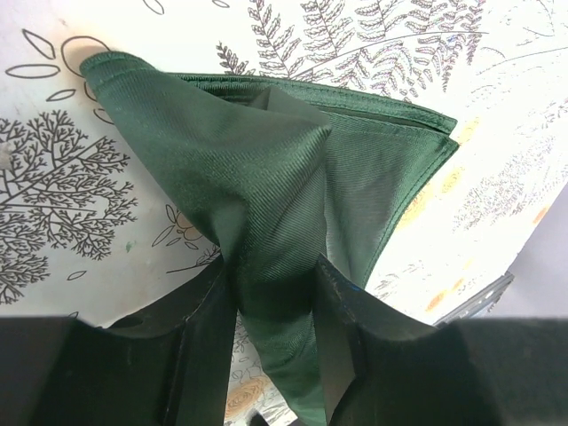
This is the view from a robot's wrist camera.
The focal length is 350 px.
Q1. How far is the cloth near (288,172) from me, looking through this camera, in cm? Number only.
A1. 10.3

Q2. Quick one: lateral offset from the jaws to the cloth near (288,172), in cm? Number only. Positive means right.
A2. 0.5

